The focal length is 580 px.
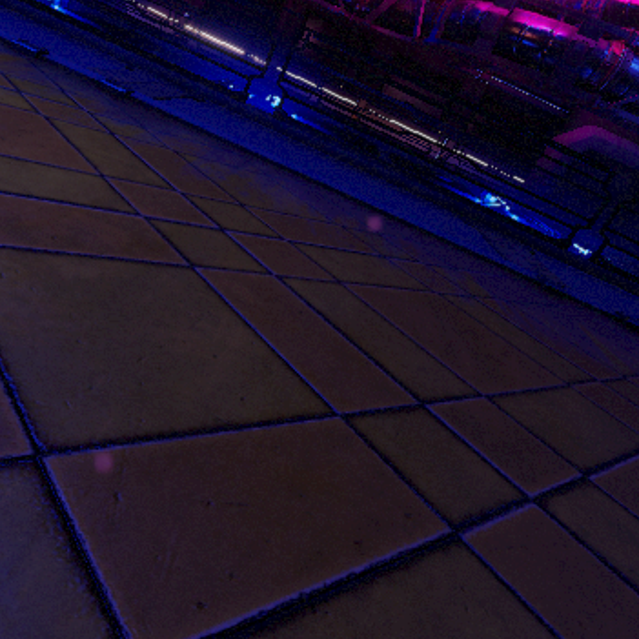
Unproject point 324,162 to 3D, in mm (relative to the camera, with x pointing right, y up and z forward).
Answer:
(22, 2016, 7596)

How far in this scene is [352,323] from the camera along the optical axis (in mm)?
2440

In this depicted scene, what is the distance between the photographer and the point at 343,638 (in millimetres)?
1019

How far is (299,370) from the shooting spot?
6.05 ft

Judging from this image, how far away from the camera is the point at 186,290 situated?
6.53 feet

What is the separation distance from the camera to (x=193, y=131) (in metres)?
4.83

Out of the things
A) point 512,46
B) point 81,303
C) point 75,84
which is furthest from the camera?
point 512,46

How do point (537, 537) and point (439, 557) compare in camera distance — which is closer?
point (439, 557)

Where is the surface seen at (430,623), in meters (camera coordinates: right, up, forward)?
(0.21, -0.59, 1.15)

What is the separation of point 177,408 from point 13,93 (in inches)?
116

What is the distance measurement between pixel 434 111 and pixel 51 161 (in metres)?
32.0

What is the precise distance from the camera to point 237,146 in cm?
501

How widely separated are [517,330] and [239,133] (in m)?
4.31

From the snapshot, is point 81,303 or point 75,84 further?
point 75,84

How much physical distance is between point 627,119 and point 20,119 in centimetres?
2164

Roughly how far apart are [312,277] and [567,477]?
4.35ft

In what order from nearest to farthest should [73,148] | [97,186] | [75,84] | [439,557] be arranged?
[439,557] < [97,186] < [73,148] < [75,84]

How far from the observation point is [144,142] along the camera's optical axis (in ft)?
12.1

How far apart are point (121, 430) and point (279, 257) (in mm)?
1686

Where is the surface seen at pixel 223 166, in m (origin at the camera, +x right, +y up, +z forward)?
(-0.71, 1.08, 4.10)

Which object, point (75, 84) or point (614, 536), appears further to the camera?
point (75, 84)

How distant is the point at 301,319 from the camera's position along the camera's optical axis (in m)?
2.23

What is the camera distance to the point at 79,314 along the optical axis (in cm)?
154
